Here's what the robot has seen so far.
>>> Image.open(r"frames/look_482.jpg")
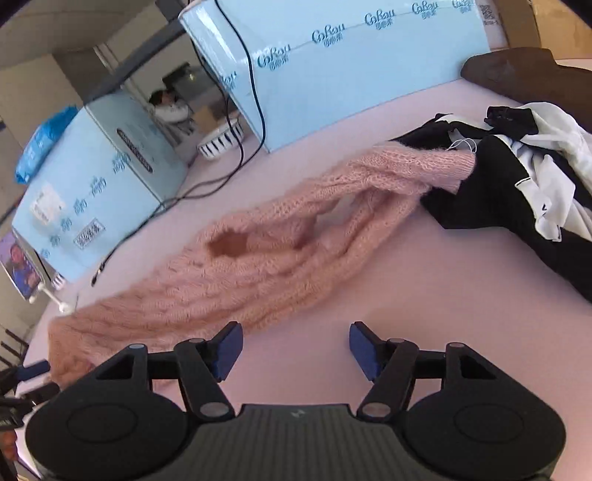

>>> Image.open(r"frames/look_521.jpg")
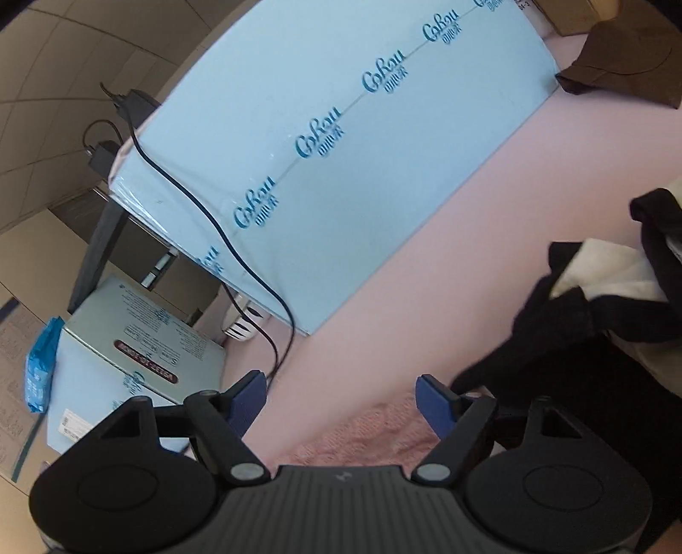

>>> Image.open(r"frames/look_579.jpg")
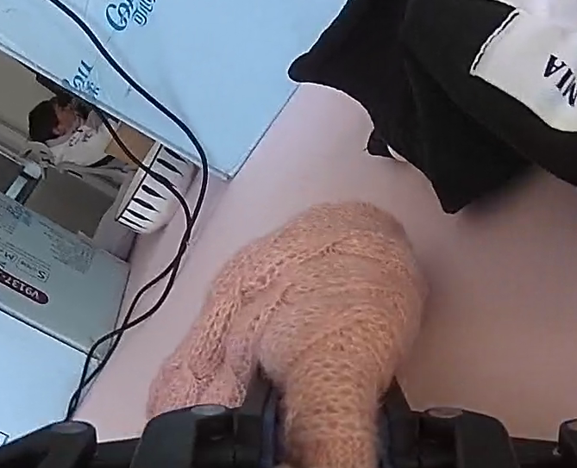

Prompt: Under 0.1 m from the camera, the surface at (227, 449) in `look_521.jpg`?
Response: yes

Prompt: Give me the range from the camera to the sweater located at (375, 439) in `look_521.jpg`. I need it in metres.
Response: 0.195 m

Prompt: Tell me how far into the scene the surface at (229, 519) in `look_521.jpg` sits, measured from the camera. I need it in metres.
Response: 0.041 m

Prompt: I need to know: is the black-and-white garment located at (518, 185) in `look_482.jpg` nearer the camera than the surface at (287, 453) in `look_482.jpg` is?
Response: no

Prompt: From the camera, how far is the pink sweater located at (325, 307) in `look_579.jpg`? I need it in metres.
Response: 0.133 m

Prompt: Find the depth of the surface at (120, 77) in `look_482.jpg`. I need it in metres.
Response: 0.360 m

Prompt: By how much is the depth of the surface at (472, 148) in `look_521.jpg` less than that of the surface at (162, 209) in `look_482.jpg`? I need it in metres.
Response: 0.220 m

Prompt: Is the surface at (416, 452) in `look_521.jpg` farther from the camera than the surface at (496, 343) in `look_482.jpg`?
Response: yes

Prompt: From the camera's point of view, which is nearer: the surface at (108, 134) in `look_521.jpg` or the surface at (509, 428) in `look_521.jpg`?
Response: the surface at (509, 428) in `look_521.jpg`

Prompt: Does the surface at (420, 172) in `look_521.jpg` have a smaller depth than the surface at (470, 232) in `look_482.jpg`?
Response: no

